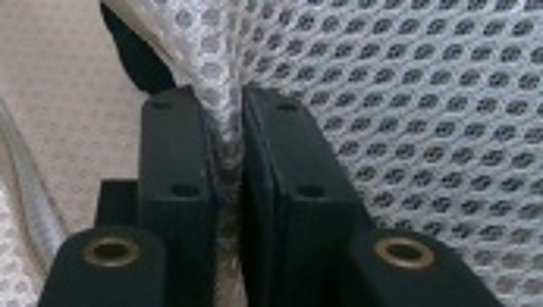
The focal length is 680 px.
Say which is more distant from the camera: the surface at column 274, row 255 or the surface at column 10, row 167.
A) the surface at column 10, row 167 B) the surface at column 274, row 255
A
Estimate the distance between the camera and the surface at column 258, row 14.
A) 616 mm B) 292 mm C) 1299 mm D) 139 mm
D
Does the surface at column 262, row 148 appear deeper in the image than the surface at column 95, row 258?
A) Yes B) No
A
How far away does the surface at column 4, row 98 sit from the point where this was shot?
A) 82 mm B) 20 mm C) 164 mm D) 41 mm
C
